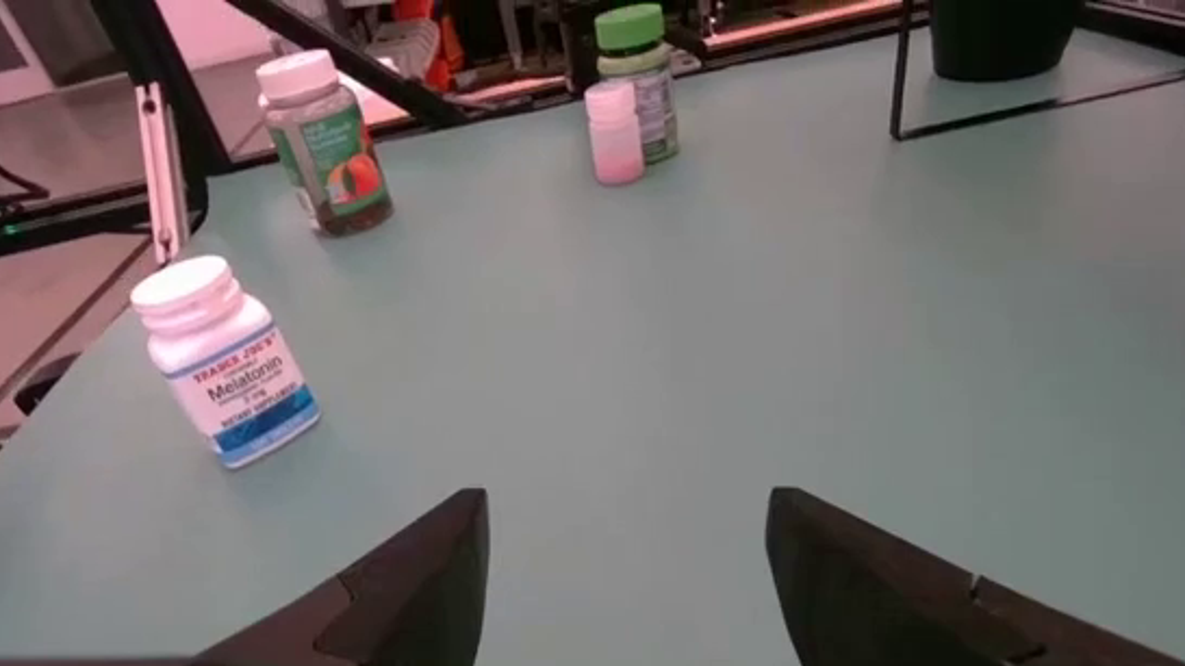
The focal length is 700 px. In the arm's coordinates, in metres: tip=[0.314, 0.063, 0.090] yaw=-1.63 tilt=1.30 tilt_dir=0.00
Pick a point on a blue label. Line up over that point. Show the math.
Blue label: at (244, 441)
Where the gripper would land: below the image
Gap right in the image ≈ -0.172 m
Gap up in the image ≈ 0.158 m
Image right, in the arm's axes = (cos(yaw), sin(yaw)) = (cos(-1.63), sin(-1.63)) = (-0.059, -0.998)
Image up, in the arm's axes = (-sin(yaw), cos(yaw)) = (0.998, -0.059)
Move = gap right × image right + gap up × image up = -0.172 × (-0.059, -0.998) + 0.158 × (0.998, -0.059) = (0.168, 0.162) m
Target = tip + move = (0.314, 0.063) + (0.168, 0.162) = (0.482, 0.225) m
Length of the move = √(0.168² + 0.162²) = 0.233 m
Lined up before the move (within 0.02 m)? 0.233 ≥ 0.02, so no
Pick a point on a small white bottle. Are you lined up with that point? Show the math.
Small white bottle: at (220, 354)
Where the gripper would land: below the image
Gap right in the image ≈ -0.163 m
Gap up in the image ≈ 0.165 m
Image right, in the arm's axes = (cos(yaw), sin(yaw)) = (cos(-1.63), sin(-1.63)) = (-0.059, -0.998)
Image up, in the arm's axes = (-sin(yaw), cos(yaw)) = (0.998, -0.059)
Move = gap right × image right + gap up × image up = -0.163 × (-0.059, -0.998) + 0.165 × (0.998, -0.059) = (0.174, 0.153) m
Target = tip + move = (0.314, 0.063) + (0.174, 0.153) = (0.488, 0.216) m
Length of the move = √(0.174² + 0.153²) = 0.232 m
Lined up (within 0.02 m)? 0.232 ≥ 0.02, so no
